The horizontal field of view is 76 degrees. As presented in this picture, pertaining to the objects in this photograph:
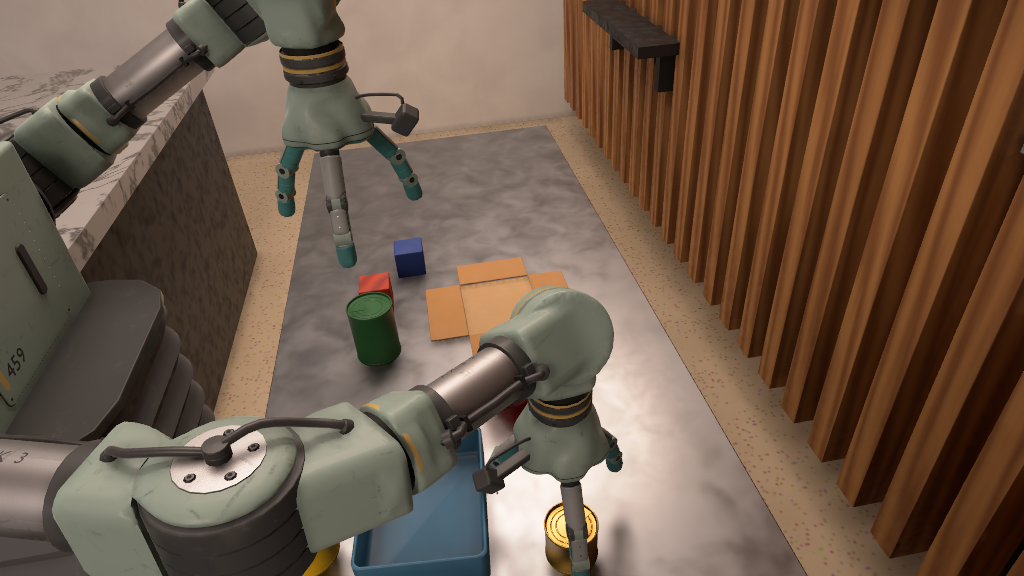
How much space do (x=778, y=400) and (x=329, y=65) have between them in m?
1.964

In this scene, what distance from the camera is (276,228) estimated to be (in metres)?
3.311

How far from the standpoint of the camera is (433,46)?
3.926m

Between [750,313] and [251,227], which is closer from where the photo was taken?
[750,313]

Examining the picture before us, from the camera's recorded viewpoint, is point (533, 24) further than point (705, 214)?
Yes

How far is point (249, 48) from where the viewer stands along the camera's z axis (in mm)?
3760

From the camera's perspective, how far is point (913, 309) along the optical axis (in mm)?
1240

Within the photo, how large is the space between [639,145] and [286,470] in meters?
2.509

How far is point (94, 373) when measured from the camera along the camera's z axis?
0.695 meters

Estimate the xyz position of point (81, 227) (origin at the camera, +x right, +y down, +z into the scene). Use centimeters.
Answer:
(-96.4, -13.5, 146.9)

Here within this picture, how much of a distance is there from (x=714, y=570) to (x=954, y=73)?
919mm

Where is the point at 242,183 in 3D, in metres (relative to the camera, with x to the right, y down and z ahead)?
(-1.548, -0.600, 3.768)

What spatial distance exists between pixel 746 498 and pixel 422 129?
3.763 metres

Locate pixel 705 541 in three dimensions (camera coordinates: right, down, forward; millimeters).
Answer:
(212, 278, 719)

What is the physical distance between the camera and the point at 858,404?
5.040 ft

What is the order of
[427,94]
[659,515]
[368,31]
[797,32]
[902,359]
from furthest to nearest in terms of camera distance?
[427,94] → [368,31] → [797,32] → [902,359] → [659,515]

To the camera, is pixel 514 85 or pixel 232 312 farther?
pixel 514 85

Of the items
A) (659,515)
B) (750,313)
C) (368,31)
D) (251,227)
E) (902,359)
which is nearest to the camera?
(659,515)

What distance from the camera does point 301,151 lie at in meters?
0.683

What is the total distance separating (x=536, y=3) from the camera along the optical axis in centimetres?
388.7

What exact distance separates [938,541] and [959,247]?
57.9cm

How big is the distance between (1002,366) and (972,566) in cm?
39.9

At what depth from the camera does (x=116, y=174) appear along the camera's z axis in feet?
5.568
